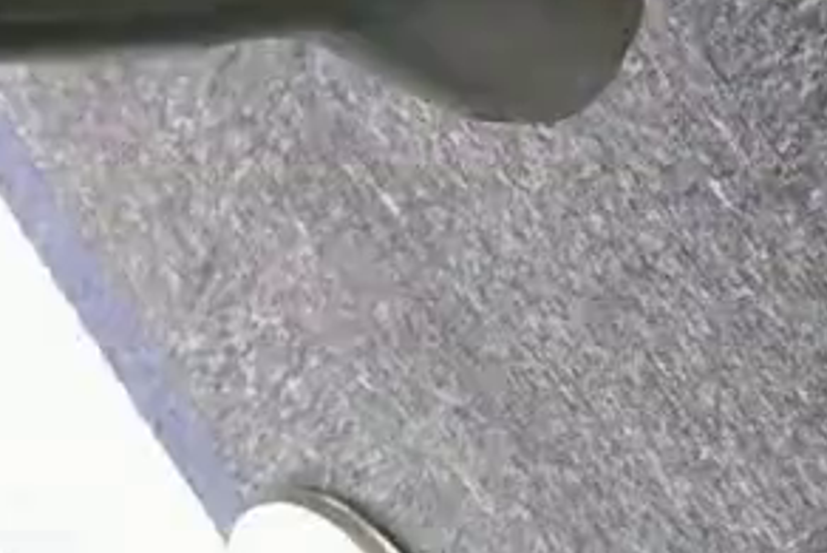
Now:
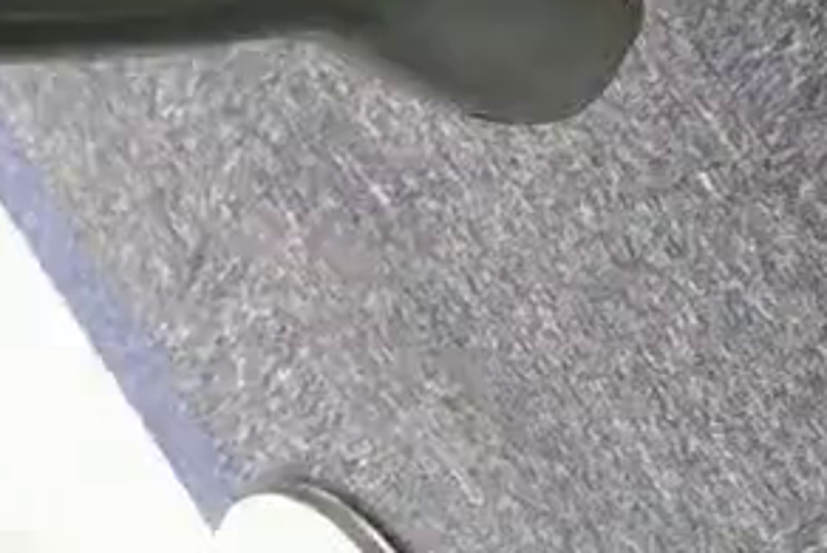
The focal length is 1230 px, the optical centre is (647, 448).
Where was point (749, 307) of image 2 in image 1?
[760, 314]
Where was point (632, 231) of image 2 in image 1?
[643, 238]
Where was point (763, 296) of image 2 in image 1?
[774, 303]
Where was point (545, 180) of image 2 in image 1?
[555, 188]
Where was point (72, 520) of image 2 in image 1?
[81, 526]
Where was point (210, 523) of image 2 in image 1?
[222, 531]
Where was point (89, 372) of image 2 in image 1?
[100, 382]
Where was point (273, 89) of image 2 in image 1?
[283, 98]
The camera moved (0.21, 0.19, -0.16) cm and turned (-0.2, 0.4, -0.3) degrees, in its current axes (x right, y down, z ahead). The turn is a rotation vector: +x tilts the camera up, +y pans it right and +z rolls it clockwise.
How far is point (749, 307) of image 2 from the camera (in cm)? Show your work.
In image 1: (760, 314)
Lens distortion: small
Without the rotation = (760, 314) rotated by (0.2, -0.4, 0.3) degrees = (752, 310)
Parallax in x = 752 - 749 = 3 px, too small to triangulate
Depth ≈ 78.4 cm
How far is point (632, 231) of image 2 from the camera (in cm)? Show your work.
In image 1: (643, 238)
Lens distortion: small
Without the rotation = (643, 238) rotated by (0.2, -0.4, 0.3) degrees = (636, 234)
Parallax in x = 636 - 632 = 4 px, too small to triangulate
Depth ≈ 81.6 cm
